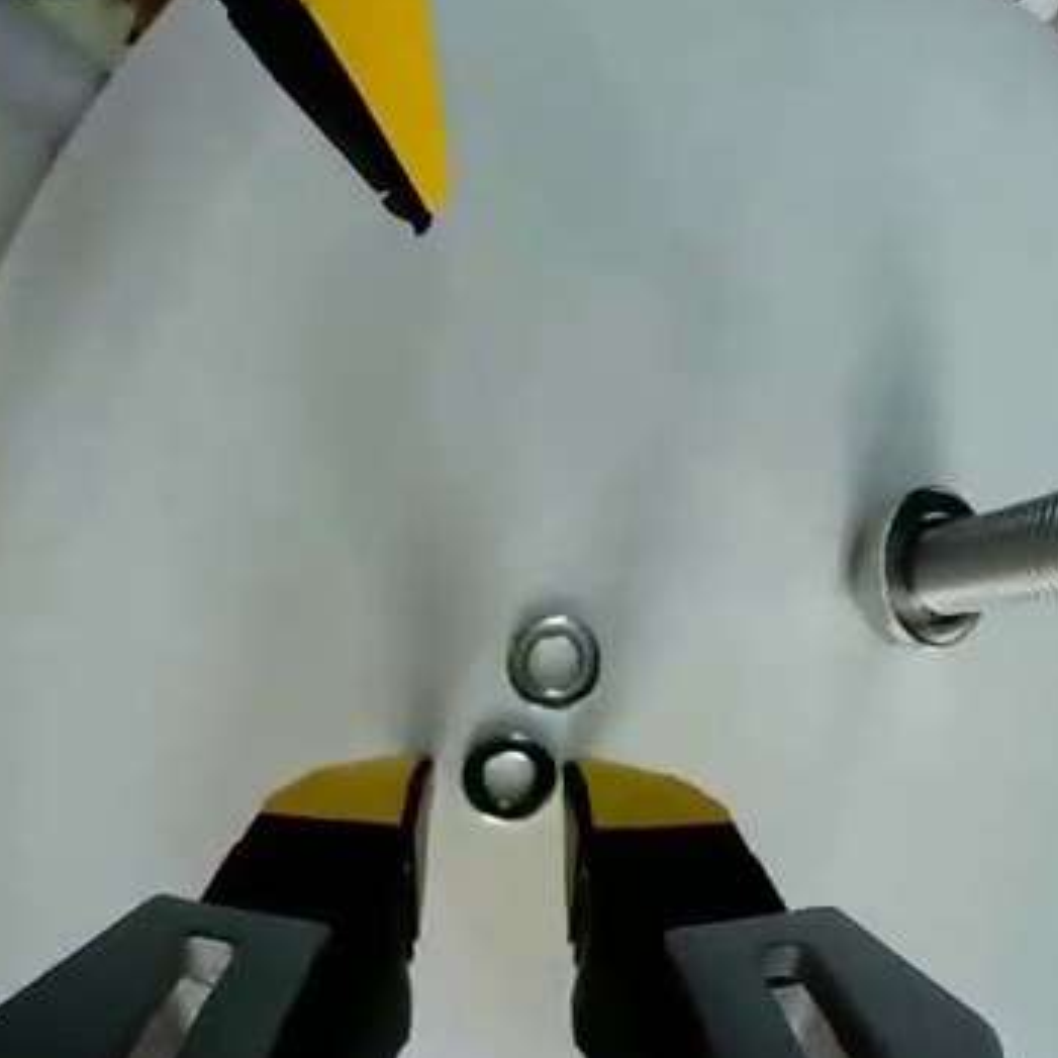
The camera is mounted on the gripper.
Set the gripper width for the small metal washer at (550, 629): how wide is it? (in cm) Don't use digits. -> Two centimetres
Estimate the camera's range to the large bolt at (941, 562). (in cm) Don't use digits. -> Ten centimetres
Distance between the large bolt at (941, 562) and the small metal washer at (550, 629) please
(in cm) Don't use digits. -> Eight centimetres
